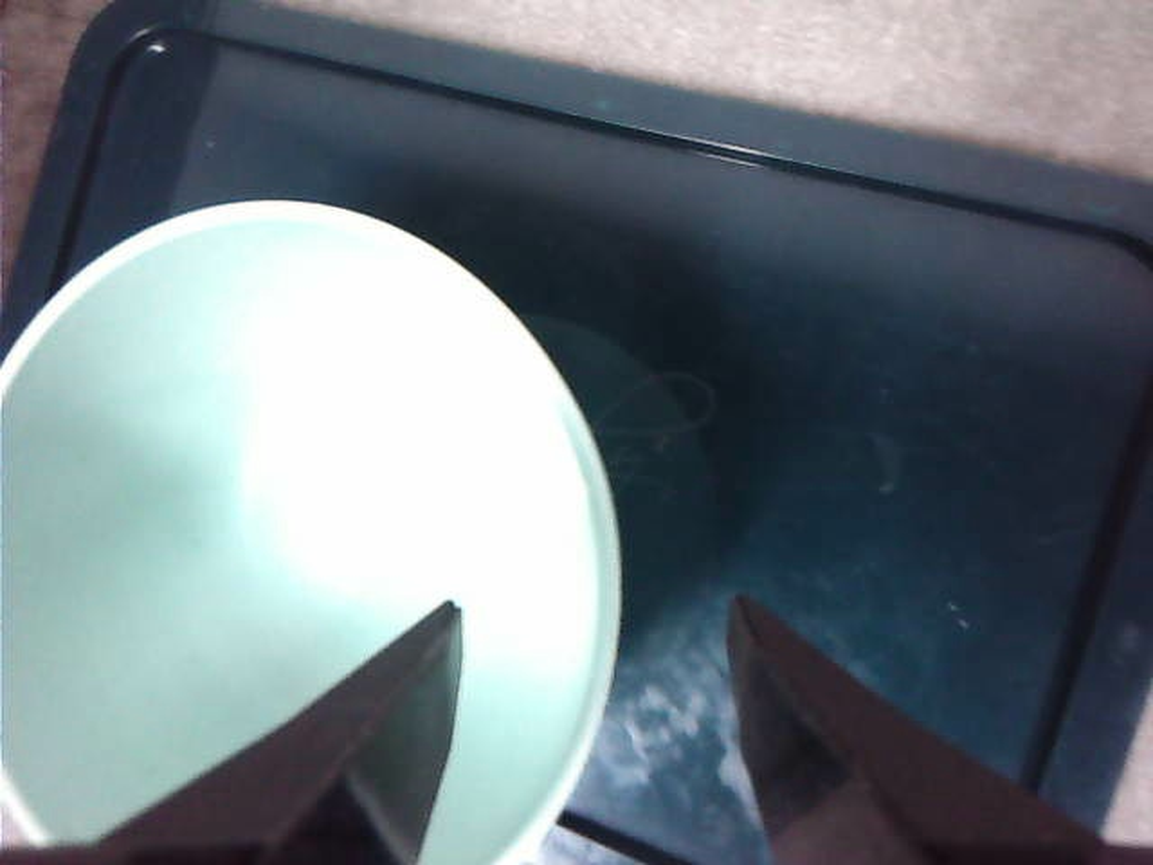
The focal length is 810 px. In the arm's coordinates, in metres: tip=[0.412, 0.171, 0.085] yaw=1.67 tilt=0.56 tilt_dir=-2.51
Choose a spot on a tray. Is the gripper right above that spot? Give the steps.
Tray: at (863, 361)
Where the gripper would land: (597, 625)
Offset right in the image ~ 0.040 m
Offset up in the image ~ 0.048 m
Image right, in the arm's axes = (cos(yaw), sin(yaw)) = (cos(1.67), sin(1.67)) = (-0.099, 0.995)
Image up, in the arm's axes = (-sin(yaw), cos(yaw)) = (-0.995, -0.099)
Move = offset right * image right + offset up * image up = 0.040 * (-0.099, 0.995) + 0.048 * (-0.995, -0.099) = (-0.052, 0.035) m
Target = tip + move = (0.412, 0.171) + (-0.052, 0.035) = (0.360, 0.206) m
Distance to move = sqrt((-0.052)**2 + 0.035**2) = 0.063 m
Lined up (within 0.02 m)? 0.063 >= 0.02, so no
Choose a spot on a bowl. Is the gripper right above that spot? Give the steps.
Bowl: at (271, 503)
Where the gripper would land: (597, 625)
Offset right in the image ~ -0.089 m
Offset up in the image ~ 0.019 m
Image right, in the arm's axes = (cos(yaw), sin(yaw)) = (cos(1.67), sin(1.67)) = (-0.099, 0.995)
Image up, in the arm's axes = (-sin(yaw), cos(yaw)) = (-0.995, -0.099)
Move = offset right * image right + offset up * image up = -0.089 * (-0.099, 0.995) + 0.019 * (-0.995, -0.099) = (-0.010, -0.090) m
Target = tip + move = (0.412, 0.171) + (-0.010, -0.090) = (0.402, 0.081) m
Distance to move = sqrt((-0.010)**2 + (-0.090)**2) = 0.091 m
Lined up (within 0.02 m)? 0.091 >= 0.02, so no
